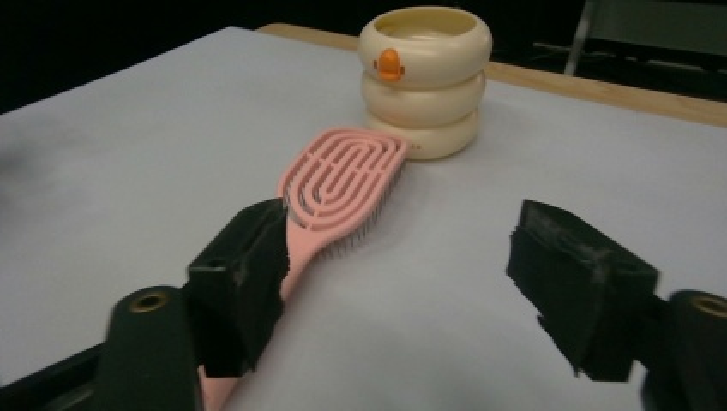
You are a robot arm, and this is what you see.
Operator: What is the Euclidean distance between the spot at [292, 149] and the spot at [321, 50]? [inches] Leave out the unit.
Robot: 9.4
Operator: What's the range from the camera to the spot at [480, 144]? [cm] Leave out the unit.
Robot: 33.0
